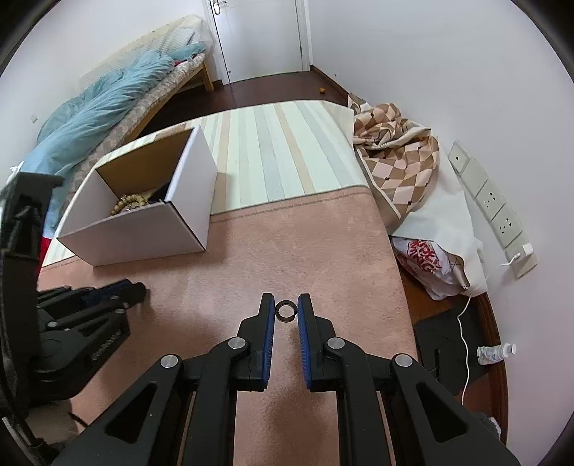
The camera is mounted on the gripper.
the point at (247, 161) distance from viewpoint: 26.7 cm
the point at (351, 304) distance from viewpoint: 16.0 cm
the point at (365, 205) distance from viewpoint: 20.9 cm
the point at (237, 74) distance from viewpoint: 179.6 cm
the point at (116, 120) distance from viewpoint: 50.2 cm
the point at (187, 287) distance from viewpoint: 18.2 cm
